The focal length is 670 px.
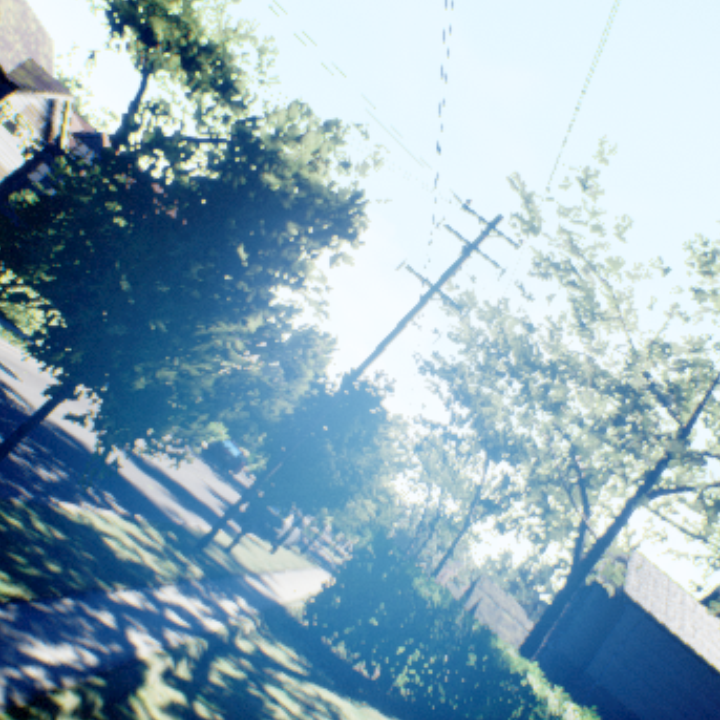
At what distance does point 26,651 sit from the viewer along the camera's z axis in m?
6.93

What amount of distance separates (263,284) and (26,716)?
5162 mm

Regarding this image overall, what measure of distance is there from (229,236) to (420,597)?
1342cm

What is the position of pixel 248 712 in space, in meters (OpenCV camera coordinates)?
(-1.53, 5.10, 10.08)

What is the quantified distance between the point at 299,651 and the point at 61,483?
257 inches

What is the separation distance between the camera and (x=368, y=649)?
59.2 ft

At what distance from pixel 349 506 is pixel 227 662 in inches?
624

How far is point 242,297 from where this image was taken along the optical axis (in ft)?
27.8

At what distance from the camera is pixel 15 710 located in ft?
19.6

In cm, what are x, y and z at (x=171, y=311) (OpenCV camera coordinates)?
(-225, -60, 860)

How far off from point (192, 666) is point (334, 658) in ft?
28.7

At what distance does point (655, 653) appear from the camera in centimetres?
2608

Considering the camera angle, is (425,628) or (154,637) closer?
(154,637)

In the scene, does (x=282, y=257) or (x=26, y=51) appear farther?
(x=26, y=51)

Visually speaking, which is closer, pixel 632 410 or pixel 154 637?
pixel 154 637

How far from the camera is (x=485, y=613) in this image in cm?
5752

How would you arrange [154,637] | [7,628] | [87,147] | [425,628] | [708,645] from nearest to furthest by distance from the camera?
1. [7,628]
2. [154,637]
3. [425,628]
4. [708,645]
5. [87,147]

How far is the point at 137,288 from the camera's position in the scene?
7.74 metres

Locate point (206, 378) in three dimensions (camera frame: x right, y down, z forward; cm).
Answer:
(-198, 24, 932)

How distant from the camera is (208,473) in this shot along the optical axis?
119ft

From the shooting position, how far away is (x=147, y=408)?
898cm

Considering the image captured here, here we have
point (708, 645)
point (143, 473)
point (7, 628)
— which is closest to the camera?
point (7, 628)

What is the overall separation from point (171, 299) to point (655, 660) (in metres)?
26.3
